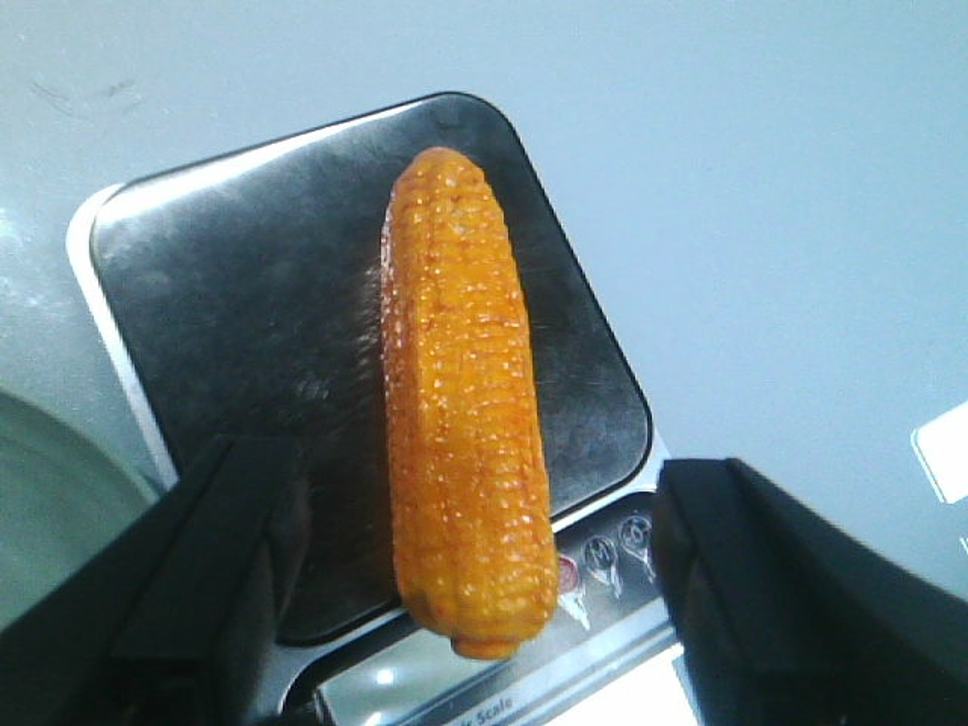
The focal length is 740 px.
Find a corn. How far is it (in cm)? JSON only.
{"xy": [475, 558], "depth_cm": 17.4}
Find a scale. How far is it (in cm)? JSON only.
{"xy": [227, 271], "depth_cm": 21.4}
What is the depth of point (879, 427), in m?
0.303
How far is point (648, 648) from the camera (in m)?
0.234
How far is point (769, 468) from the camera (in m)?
0.286
